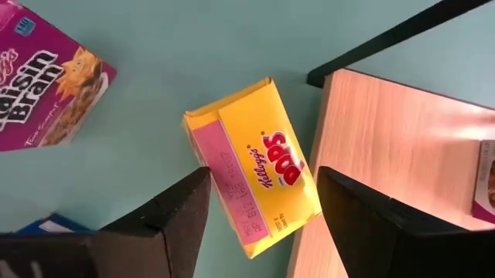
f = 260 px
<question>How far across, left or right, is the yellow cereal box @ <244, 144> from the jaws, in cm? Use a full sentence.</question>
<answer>The side offset from the fingertips to the yellow cereal box @ <244, 144> works out to 1.2 cm left.</answer>
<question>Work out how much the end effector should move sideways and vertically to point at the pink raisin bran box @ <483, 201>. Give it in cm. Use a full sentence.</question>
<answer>Pointing the fingers straight at the pink raisin bran box @ <483, 201> calls for a shift of 19.3 cm right and 7.4 cm down.</answer>
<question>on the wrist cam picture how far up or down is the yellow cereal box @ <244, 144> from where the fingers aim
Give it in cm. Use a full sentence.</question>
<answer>For the arm to point straight at the yellow cereal box @ <244, 144>, its up/down shift in the gripper's own frame is 1.6 cm up.</answer>
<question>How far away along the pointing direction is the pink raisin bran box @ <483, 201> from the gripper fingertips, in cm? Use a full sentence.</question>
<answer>In the pointing direction, the distance still to close between the jaws and the pink raisin bran box @ <483, 201> is 8.9 cm.</answer>
